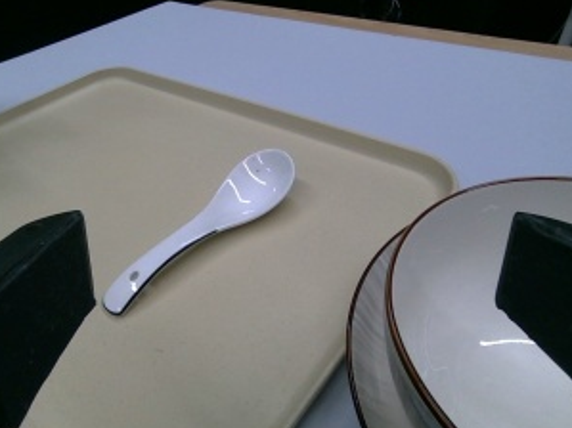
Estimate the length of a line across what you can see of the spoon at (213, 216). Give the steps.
Physical size ≈ 13.8 cm
Edge pixels: (103, 299), (292, 158)
Apparent size = √((292 − 103)² + (299 − 158)²) = 236 px
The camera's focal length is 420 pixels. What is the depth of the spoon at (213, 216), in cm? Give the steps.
Depth = focal length × physical size ÷ apparent size = 420 × 13.8 ÷ 236 = 24.6 cm
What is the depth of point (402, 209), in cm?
24.4
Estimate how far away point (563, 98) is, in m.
0.33
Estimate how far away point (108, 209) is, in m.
0.28
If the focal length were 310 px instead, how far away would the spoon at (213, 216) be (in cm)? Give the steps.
Depth = focal length × physical size ÷ apparent size = 310 × 13.8 ÷ 236 = 18.1 cm
